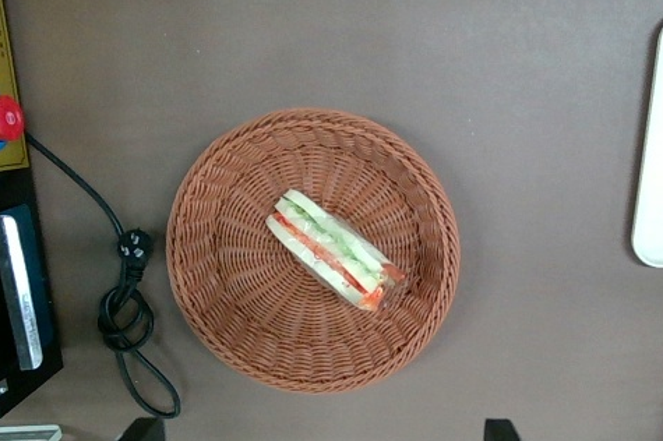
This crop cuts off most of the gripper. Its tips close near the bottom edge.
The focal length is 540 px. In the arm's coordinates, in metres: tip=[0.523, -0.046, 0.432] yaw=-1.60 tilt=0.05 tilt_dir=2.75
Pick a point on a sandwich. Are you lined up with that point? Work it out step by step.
Sandwich: at (334, 247)
Spot straight below the gripper: (362, 219)
Offset right in the image: about -0.024 m
Offset up in the image: about -0.015 m
Image right, in the arm's axes = (cos(yaw), sin(yaw)) = (cos(-1.60), sin(-1.60)) = (-0.029, -1.000)
Image up, in the arm's axes = (-sin(yaw), cos(yaw)) = (1.000, -0.029)
Move = offset right * image right + offset up * image up = -0.024 * (-0.029, -1.000) + (-0.015) * (1.000, -0.029) = (-0.014, 0.024) m
New position = tip + move = (0.523, -0.046) + (-0.014, 0.024) = (0.509, -0.022) m
Distance to move = sqrt((-0.014)^2 + 0.024^2) = 0.028 m
Lined up (within 0.02 m)? 0.028 >= 0.02, so no
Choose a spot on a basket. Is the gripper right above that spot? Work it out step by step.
Basket: at (232, 316)
Spot straight below the gripper: (362, 219)
Offset right in the image: about -0.143 m
Offset up in the image: about -0.105 m
Image right, in the arm's axes = (cos(yaw), sin(yaw)) = (cos(-1.60), sin(-1.60)) = (-0.029, -1.000)
Image up, in the arm's axes = (-sin(yaw), cos(yaw)) = (1.000, -0.029)
Move = offset right * image right + offset up * image up = -0.143 * (-0.029, -1.000) + (-0.105) * (1.000, -0.029) = (-0.101, 0.146) m
New position = tip + move = (0.523, -0.046) + (-0.101, 0.146) = (0.422, 0.100) m
Distance to move = sqrt((-0.101)^2 + 0.146^2) = 0.178 m
Lined up (within 0.02 m)? 0.178 >= 0.02, so no
